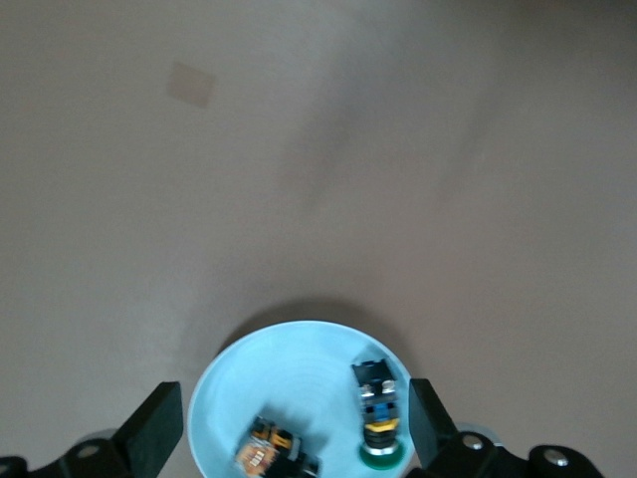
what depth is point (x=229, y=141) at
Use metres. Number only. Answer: 0.279
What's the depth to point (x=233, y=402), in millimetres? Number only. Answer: 319
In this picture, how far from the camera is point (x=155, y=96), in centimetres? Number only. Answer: 27.0
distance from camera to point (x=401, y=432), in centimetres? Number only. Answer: 31.9
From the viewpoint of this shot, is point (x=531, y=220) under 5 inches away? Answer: no
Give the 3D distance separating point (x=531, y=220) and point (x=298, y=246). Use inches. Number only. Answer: 7.3
